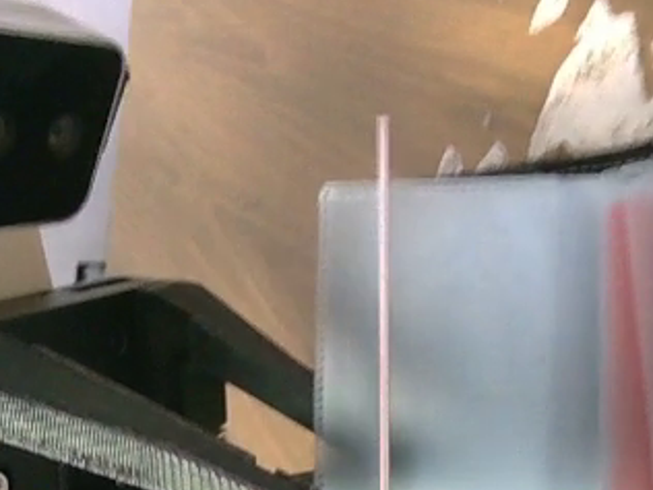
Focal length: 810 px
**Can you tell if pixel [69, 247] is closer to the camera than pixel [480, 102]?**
No.

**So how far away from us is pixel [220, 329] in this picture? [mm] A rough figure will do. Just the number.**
189

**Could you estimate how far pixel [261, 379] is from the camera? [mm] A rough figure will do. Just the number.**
183

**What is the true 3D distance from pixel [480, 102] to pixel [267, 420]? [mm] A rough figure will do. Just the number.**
159

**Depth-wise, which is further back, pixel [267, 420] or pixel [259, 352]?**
pixel [267, 420]

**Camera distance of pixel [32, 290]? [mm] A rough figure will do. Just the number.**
201

